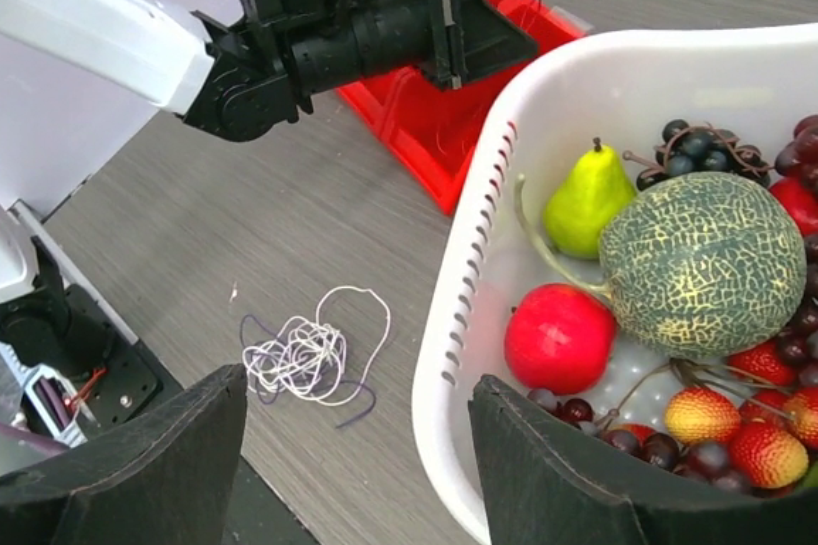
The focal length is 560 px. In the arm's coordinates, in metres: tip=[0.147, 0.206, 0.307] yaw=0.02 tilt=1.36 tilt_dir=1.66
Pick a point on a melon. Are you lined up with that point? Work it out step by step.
Melon: pixel (702, 259)
Spot straight below the gripper: (455, 483)
Gap right in the image: about 0.143 m
Gap up in the image: about 0.118 m
Image right, in the arm's axes = (cos(yaw), sin(yaw)) = (cos(0.02), sin(0.02)) = (1.000, 0.020)
Image up, in the arm's axes = (-sin(yaw), cos(yaw)) = (-0.020, 1.000)
Move = gap right * image right + gap up * image up = 0.143 * (1.000, 0.020) + 0.118 * (-0.020, 1.000) = (0.141, 0.121) m
New position = tip + move = (0.147, 0.206) + (0.141, 0.121) = (0.288, 0.327) m
Distance to move = sqrt(0.141^2 + 0.121^2) = 0.186 m
Lined up (within 0.02 m)? 0.186 >= 0.02, so no
